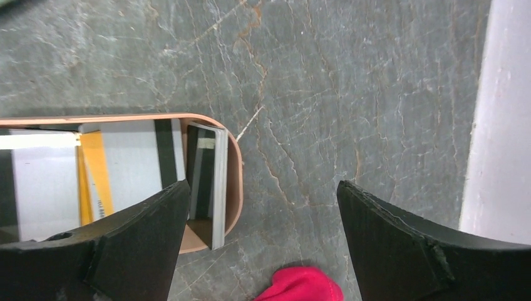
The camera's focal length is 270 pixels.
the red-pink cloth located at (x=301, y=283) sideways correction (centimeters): 3.9 to the right
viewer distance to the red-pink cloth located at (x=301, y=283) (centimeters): 27.3
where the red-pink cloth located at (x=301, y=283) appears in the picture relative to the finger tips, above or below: below
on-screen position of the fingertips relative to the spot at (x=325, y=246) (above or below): above
